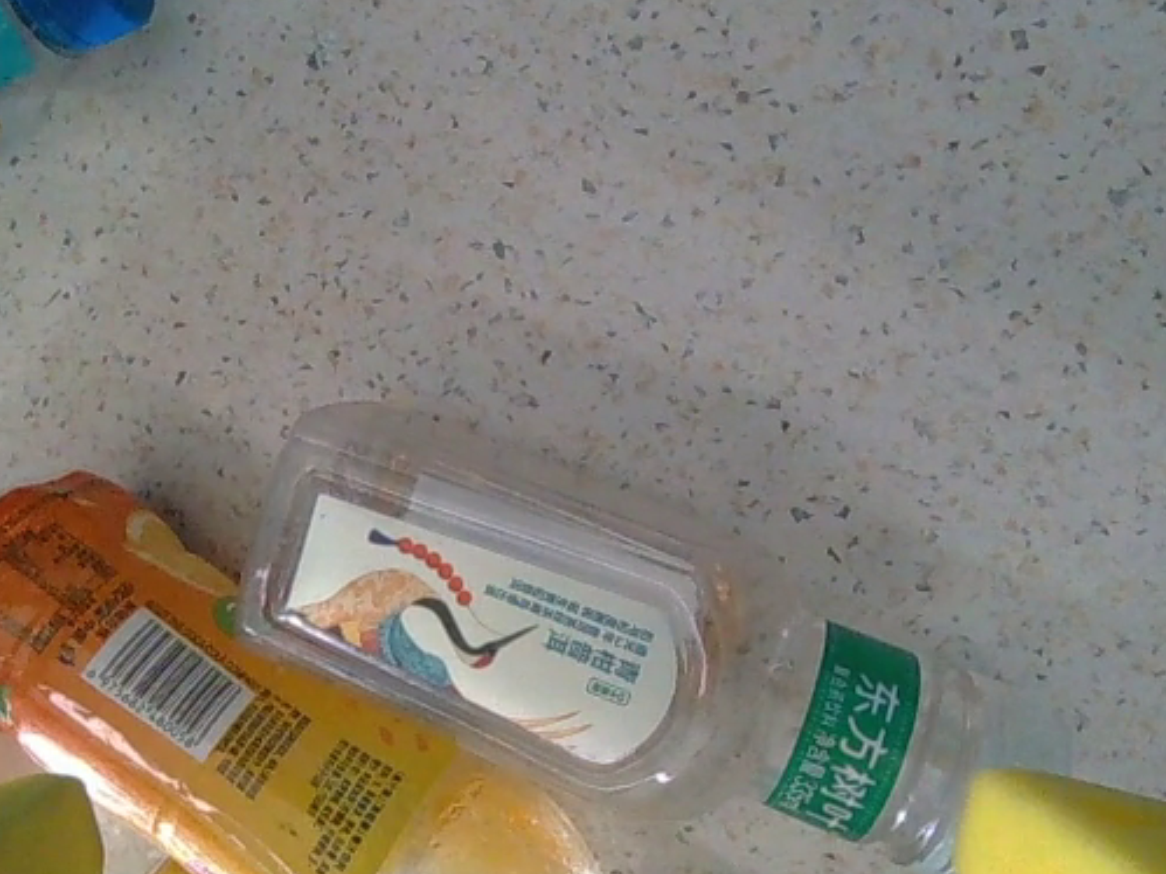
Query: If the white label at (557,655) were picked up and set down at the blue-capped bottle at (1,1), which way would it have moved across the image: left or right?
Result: left
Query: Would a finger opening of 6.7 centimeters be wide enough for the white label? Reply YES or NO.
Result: YES
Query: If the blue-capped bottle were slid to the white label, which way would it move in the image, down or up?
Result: down
